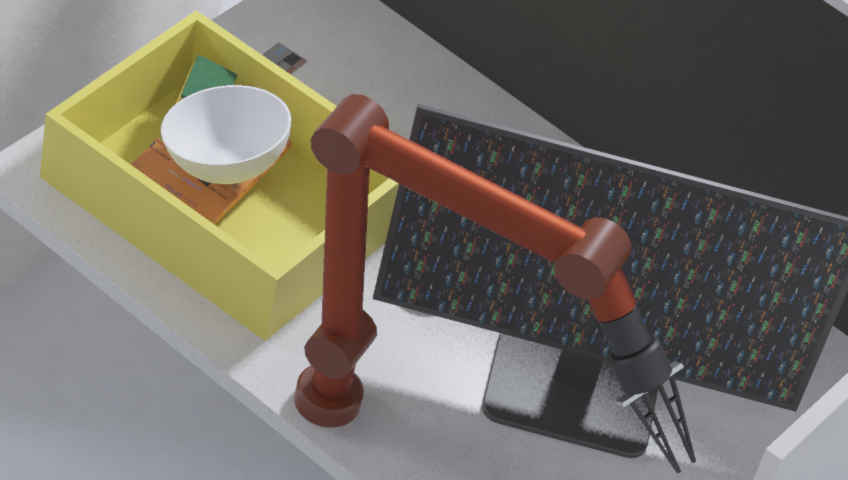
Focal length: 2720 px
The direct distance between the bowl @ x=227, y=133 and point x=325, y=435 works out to 0.5 metres.
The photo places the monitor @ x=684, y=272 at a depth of 3.3 metres.
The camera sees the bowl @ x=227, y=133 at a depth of 3.6 metres.
